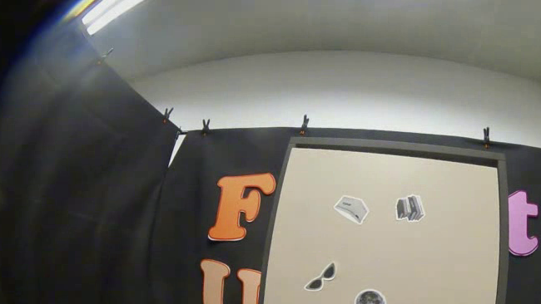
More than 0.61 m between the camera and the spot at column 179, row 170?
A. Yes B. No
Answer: A
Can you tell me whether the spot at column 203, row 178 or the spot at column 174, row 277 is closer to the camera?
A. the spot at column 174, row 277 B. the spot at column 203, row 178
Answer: A
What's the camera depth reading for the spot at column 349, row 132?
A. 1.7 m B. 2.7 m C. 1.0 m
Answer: C
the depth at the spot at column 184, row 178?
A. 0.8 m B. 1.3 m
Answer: B
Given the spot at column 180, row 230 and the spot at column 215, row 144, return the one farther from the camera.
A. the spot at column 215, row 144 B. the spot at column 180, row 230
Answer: A
